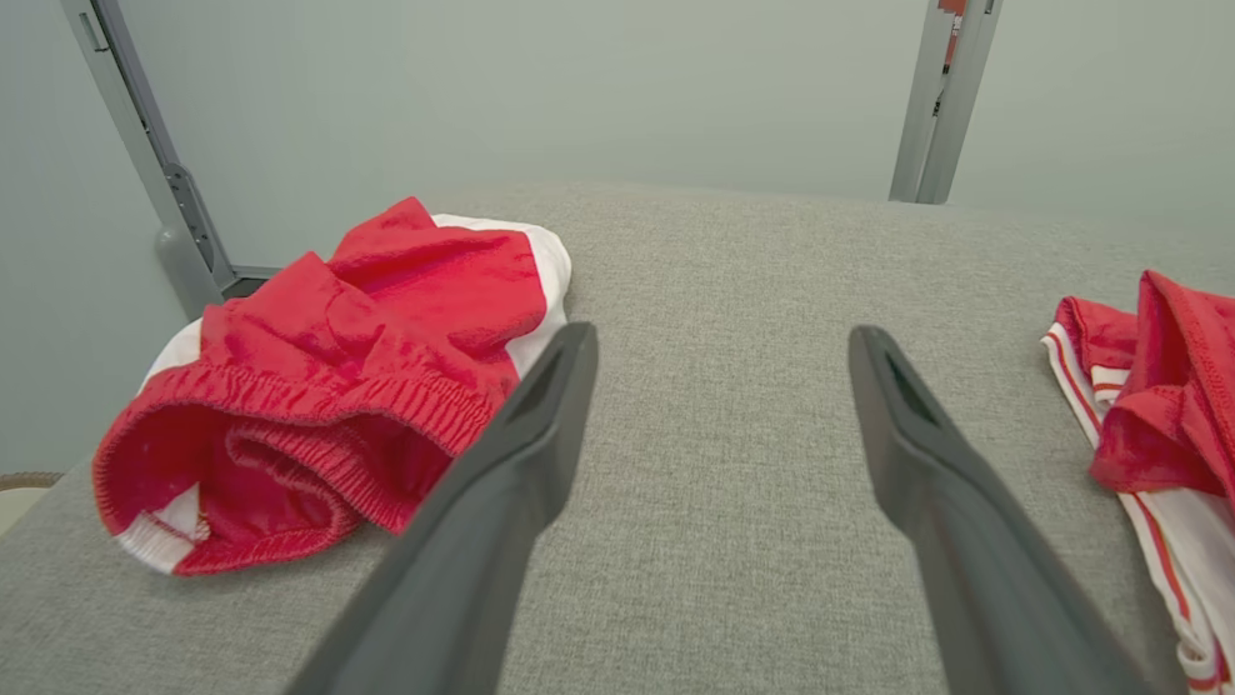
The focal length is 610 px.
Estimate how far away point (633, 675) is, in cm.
17.8
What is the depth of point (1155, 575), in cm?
18.8
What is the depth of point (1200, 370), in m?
0.211
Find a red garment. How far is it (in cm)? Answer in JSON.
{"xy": [289, 435], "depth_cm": 18.6}
